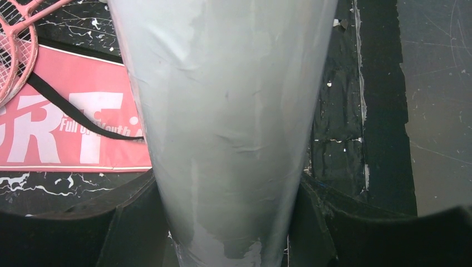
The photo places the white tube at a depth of 57 millimetres.
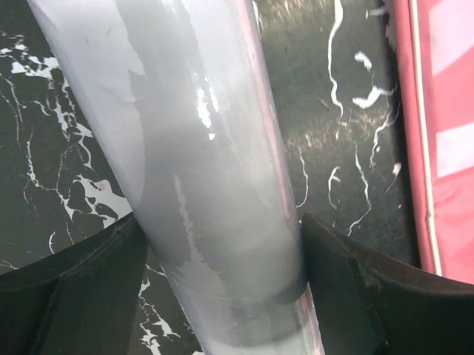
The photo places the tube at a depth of 84 millimetres.
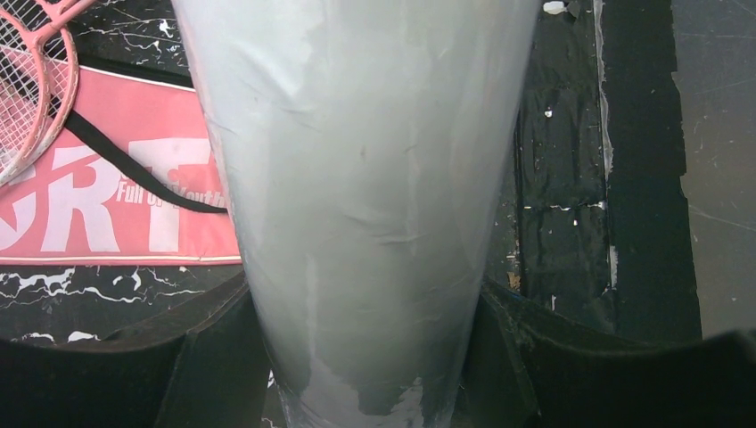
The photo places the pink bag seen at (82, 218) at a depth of 356 millimetres.
